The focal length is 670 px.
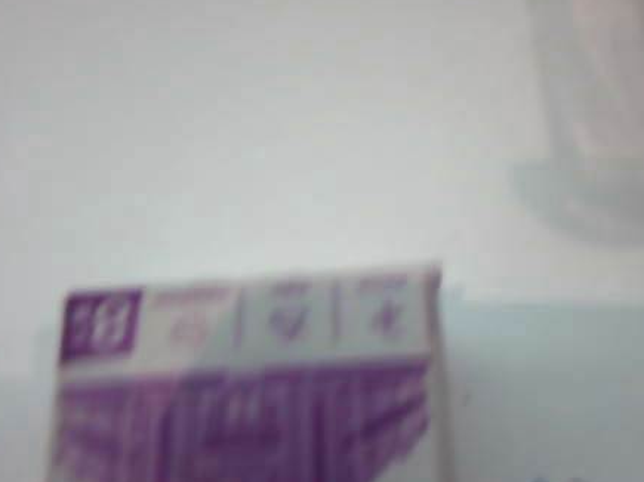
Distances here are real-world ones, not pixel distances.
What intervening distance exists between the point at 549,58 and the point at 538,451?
0.08 m

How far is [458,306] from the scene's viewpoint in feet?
0.41

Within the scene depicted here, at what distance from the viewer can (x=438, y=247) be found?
0.423 ft

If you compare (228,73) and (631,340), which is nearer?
(631,340)

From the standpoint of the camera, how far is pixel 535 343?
12.0 cm

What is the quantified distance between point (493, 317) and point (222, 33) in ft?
0.28

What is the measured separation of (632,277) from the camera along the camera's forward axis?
12.3 centimetres

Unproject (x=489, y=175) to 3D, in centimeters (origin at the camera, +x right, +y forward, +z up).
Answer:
(3.4, 13.5, 1.3)

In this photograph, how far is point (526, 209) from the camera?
13.1 centimetres

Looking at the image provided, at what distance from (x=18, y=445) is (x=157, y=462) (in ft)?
0.15

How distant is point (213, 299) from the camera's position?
0.09m

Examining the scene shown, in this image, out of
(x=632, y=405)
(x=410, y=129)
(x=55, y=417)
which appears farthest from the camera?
(x=410, y=129)

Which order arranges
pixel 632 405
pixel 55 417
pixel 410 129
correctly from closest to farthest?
pixel 55 417 < pixel 632 405 < pixel 410 129

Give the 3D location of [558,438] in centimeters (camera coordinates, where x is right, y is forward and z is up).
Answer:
(4.1, 11.2, -3.4)

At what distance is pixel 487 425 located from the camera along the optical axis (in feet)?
0.38

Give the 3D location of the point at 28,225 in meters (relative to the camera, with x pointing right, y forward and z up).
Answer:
(-0.057, 0.138, 0.003)

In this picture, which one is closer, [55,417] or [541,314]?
[55,417]

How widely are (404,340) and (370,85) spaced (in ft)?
0.24

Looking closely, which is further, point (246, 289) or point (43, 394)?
point (43, 394)

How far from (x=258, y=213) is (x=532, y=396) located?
0.206ft

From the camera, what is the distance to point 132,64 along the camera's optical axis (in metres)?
0.15

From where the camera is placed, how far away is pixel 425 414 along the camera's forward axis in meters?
0.08
